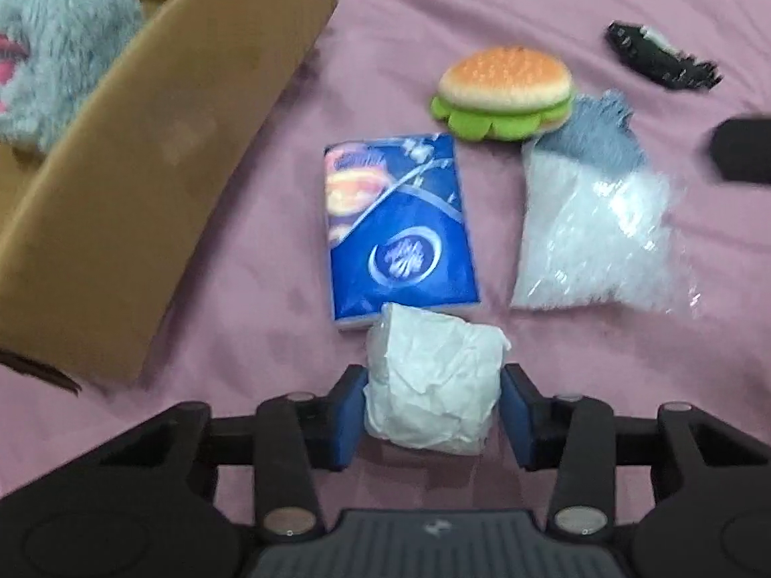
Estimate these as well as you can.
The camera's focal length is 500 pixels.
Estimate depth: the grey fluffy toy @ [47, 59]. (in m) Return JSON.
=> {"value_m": 0.142}
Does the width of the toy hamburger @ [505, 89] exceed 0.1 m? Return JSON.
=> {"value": false}
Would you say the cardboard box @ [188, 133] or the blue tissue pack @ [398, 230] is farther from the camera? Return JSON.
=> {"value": "blue tissue pack"}
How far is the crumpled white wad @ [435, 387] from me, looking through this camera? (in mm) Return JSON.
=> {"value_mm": 130}
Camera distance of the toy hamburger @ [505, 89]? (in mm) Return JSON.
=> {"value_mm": 189}
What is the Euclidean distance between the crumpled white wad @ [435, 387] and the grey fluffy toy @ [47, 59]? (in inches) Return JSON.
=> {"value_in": 7.6}
